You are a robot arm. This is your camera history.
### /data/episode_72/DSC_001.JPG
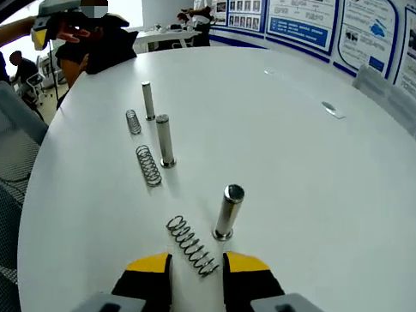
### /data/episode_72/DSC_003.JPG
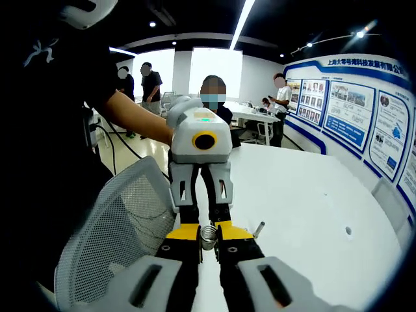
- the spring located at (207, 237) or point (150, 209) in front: the spring located at (207, 237)
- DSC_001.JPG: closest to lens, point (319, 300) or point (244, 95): point (319, 300)
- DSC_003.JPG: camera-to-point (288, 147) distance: 306.9 centimeters
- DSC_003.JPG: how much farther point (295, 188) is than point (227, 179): 28.9 centimeters
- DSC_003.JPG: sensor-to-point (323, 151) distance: 208.1 centimeters
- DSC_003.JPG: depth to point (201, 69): 384.3 centimeters
